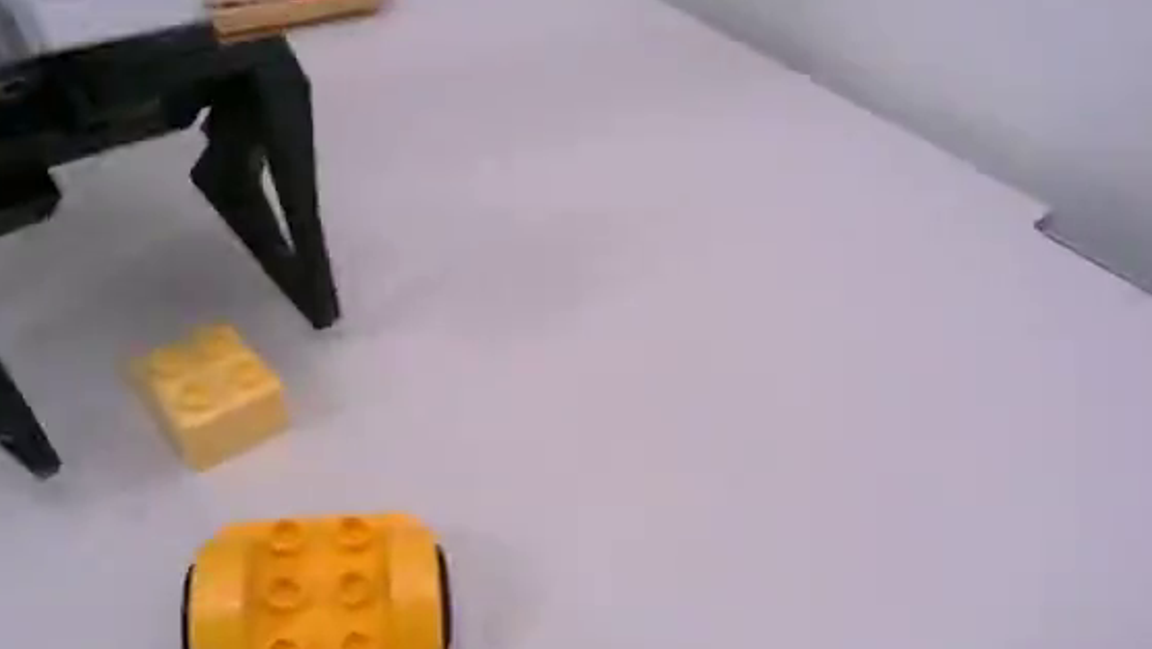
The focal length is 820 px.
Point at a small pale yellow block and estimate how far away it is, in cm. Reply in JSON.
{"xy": [210, 390], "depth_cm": 23.5}
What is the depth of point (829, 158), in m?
0.417
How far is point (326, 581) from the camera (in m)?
0.197
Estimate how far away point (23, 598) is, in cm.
20.7
